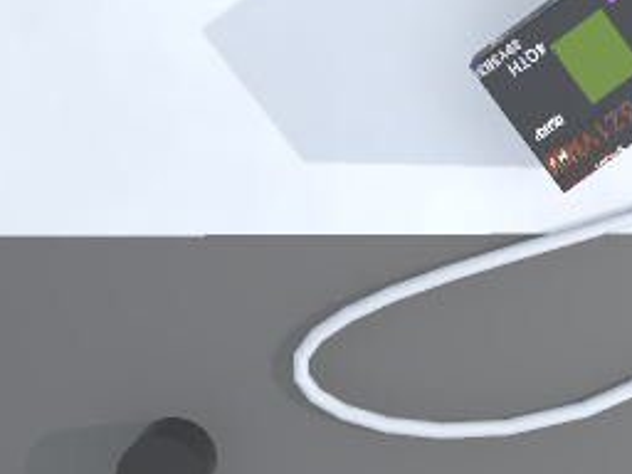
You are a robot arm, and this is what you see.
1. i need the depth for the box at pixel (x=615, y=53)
Its depth is about 38.3 centimetres.
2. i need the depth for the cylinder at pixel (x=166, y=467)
Its depth is about 47.8 centimetres.
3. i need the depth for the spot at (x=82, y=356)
Its depth is about 49.5 centimetres.
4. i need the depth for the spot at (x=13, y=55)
Its depth is about 47.1 centimetres.
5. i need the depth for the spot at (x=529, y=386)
Its depth is about 46.9 centimetres.
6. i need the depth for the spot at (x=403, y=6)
Its depth is about 44.3 centimetres.
